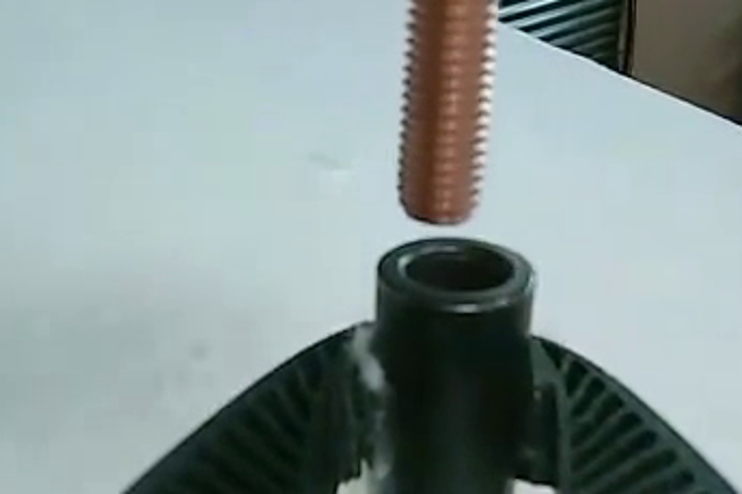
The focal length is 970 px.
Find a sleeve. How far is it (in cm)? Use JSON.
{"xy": [451, 408], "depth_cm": 12.1}
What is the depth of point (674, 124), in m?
0.498
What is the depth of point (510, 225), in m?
0.396
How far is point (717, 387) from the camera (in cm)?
32.6
